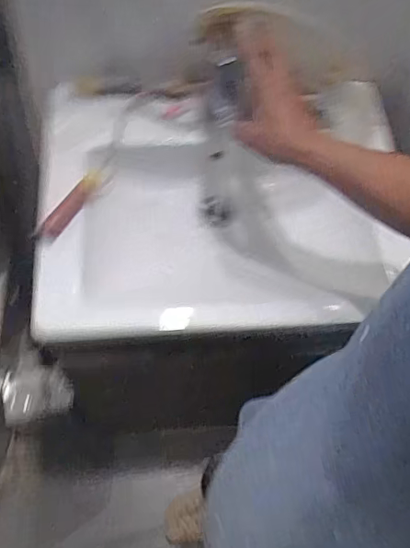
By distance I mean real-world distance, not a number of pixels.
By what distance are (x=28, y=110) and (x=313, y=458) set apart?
68.7 centimetres

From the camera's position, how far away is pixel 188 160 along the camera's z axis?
33.17 inches

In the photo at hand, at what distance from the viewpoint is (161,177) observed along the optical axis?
833 mm

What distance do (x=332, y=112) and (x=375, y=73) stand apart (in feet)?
0.291

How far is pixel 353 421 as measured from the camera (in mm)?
311

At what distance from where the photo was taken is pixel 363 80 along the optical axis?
83.1 centimetres

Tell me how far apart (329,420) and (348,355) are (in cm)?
4.3

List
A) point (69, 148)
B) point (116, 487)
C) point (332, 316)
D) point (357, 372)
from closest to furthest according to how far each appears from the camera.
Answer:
1. point (357, 372)
2. point (332, 316)
3. point (69, 148)
4. point (116, 487)

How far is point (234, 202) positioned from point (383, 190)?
13.95 inches

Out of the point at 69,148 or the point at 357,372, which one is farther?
the point at 69,148

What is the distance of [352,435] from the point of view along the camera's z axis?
1.015 feet

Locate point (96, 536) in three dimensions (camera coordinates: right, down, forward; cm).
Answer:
(-28.0, 67.5, 134.7)

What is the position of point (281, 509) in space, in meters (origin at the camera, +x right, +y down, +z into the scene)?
(0.052, 0.161, 0.364)

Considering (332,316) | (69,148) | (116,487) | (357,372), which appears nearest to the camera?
(357,372)

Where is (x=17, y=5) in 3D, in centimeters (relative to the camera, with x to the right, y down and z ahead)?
(-27.0, -38.7, 70.7)

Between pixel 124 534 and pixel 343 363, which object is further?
pixel 124 534

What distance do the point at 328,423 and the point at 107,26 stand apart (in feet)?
2.466

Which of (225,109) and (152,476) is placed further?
(152,476)

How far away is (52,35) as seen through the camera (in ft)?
2.634

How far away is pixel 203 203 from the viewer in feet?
2.842

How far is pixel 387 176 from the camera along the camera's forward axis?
1.818ft

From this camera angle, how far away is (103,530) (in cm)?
135.0

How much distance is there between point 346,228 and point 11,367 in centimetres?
86.4
